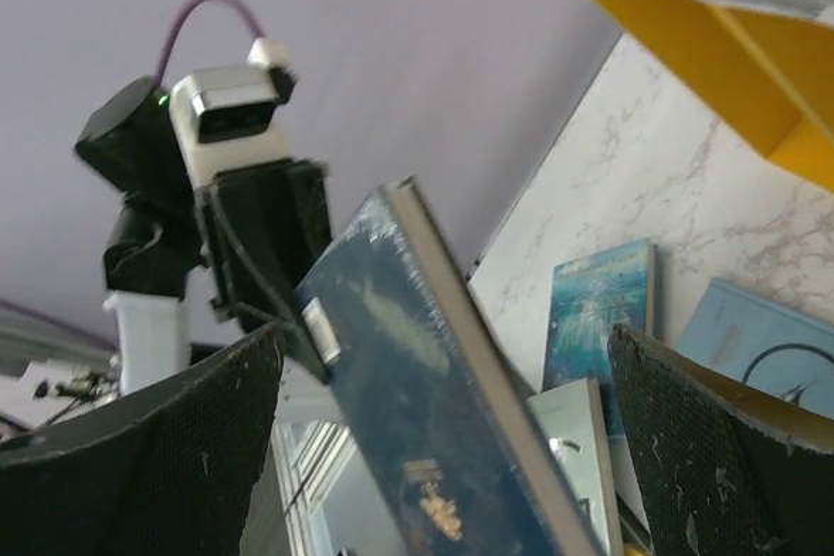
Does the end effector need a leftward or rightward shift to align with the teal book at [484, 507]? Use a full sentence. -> Aligning the TCP with the teal book at [484, 507] requires a shift to the right.
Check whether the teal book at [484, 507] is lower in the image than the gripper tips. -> Yes.
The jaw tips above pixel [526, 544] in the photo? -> Yes.
